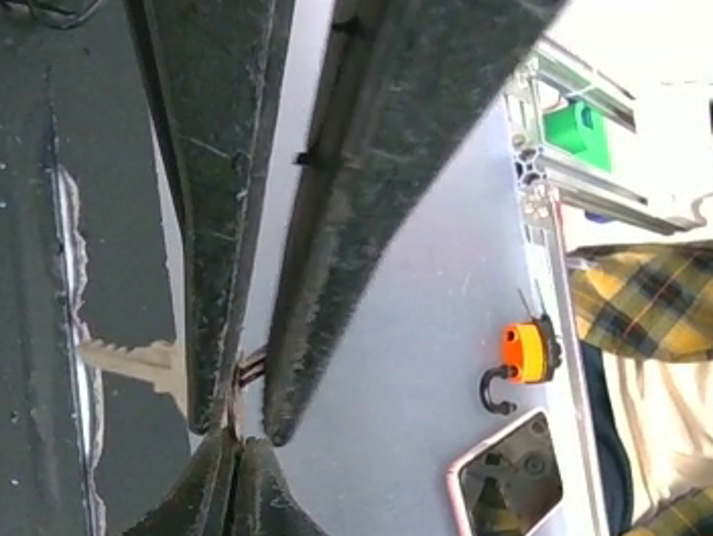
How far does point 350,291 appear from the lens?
106 mm

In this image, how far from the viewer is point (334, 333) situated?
11.1 cm

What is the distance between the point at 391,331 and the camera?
1.627ft

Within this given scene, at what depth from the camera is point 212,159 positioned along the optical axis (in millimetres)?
92

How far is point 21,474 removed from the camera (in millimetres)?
280

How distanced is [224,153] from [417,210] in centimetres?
46.5

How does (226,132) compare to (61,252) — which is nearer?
(226,132)

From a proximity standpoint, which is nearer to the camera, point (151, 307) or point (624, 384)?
point (151, 307)

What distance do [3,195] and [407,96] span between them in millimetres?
258

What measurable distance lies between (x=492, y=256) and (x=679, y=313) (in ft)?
1.430

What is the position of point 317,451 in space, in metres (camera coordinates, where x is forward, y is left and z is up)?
(0.417, 0.021, -0.098)

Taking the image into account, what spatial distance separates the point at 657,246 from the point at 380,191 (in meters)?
1.053

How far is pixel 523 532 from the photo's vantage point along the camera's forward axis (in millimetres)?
552

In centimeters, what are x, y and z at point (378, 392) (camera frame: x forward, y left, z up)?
(47.2, -1.3, -7.5)

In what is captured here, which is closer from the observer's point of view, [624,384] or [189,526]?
[189,526]

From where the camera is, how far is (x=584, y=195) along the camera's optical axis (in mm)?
774

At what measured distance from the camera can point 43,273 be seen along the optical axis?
0.309m
